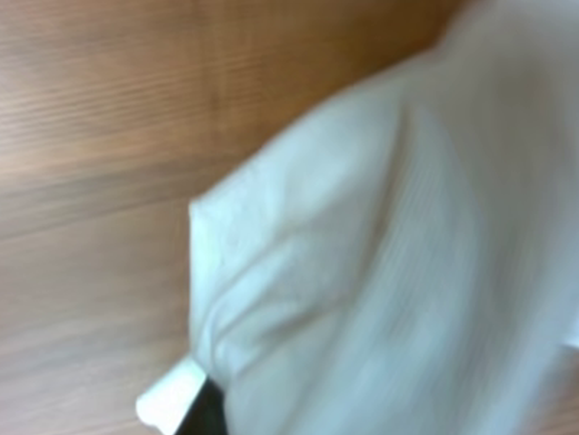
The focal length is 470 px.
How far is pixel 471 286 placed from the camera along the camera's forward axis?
0.621 ft

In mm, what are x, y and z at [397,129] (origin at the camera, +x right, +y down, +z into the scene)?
(43, -36, 190)

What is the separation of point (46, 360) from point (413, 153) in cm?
18.0

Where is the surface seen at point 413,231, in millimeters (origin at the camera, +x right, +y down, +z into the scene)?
(47, 5, 180)

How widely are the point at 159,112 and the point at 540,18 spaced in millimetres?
162

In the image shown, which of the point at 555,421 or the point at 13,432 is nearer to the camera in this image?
the point at 13,432

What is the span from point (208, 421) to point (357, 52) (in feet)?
0.533

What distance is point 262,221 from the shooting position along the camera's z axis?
0.196m

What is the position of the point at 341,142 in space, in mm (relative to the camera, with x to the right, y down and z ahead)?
(21, -31, 193)

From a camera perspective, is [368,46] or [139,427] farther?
[139,427]

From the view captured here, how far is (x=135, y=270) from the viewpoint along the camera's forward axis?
7.82 inches

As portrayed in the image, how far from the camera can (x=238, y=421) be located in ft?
0.218

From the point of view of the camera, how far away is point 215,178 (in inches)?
7.63

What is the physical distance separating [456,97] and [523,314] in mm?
95

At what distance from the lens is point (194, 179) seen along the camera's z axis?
0.631 feet

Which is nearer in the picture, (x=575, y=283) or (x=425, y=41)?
(x=425, y=41)

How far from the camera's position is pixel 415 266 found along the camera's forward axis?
179 millimetres

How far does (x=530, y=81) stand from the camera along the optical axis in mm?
201

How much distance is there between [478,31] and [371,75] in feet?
0.151

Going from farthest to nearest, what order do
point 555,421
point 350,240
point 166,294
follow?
point 555,421 → point 166,294 → point 350,240

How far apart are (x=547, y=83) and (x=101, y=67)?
0.184 m

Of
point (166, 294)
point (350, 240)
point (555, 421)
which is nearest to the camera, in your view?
point (350, 240)

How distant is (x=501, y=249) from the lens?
194mm
